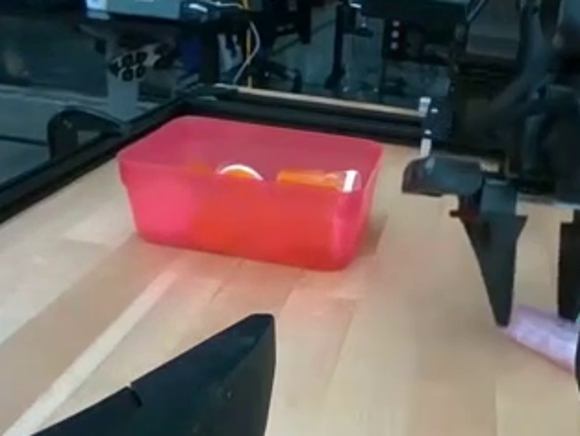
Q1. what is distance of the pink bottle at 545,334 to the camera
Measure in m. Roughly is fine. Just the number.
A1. 0.35

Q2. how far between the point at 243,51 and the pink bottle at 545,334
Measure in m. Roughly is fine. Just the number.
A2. 2.21

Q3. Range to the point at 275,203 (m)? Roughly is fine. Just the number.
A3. 0.42

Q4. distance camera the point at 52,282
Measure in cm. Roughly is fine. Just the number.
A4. 42

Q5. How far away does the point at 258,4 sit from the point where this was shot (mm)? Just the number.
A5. 2365

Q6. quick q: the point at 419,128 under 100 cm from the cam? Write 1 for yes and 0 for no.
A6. 1

